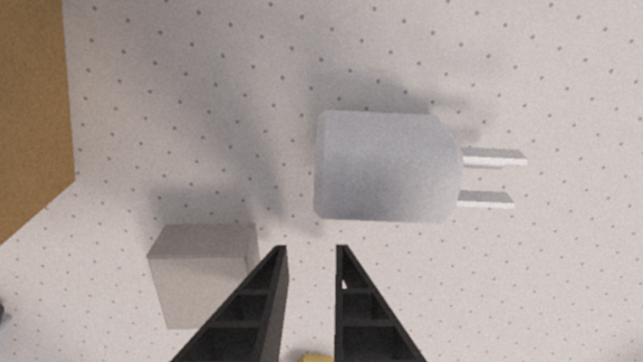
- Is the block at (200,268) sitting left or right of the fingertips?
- Left
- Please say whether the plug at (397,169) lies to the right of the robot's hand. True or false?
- True
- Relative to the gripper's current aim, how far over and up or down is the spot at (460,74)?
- Right by 4.2 cm / up by 5.5 cm
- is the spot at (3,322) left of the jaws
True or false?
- True
